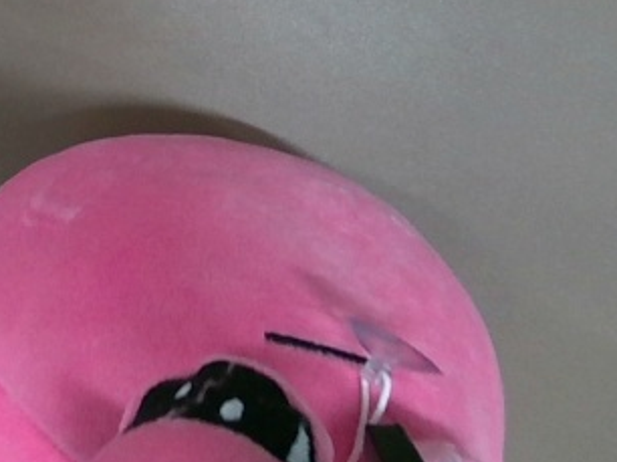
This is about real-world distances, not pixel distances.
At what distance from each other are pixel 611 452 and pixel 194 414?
0.970ft

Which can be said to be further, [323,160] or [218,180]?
[323,160]

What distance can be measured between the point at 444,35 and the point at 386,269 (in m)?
0.121

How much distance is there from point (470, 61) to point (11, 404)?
212mm

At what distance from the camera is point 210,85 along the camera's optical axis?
291 mm

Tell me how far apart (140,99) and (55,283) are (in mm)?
109

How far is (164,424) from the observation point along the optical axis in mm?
149

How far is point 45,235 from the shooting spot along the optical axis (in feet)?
0.692

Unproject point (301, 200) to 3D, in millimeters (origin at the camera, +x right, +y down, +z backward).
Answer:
(-3, -9, -231)

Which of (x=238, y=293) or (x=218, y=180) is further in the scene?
(x=218, y=180)

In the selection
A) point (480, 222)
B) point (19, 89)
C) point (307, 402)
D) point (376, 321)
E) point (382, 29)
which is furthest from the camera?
point (480, 222)

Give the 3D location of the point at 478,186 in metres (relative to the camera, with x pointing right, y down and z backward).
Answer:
(0.068, -0.019, -0.330)

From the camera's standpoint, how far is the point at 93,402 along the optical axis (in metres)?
0.180

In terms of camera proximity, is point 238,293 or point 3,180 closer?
point 238,293

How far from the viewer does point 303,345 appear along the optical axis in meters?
0.191

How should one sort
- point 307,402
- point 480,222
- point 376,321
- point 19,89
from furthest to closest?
point 480,222, point 19,89, point 376,321, point 307,402

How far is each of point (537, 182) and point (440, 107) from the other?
5.4 cm

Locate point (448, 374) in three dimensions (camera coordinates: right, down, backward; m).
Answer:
(0.035, 0.036, -0.212)

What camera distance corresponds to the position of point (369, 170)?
0.317 m

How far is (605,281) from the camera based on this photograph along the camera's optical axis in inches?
14.15

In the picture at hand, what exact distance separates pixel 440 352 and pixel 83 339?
9.3 centimetres

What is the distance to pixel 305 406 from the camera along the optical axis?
16.7 cm

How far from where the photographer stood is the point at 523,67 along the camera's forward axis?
0.317m
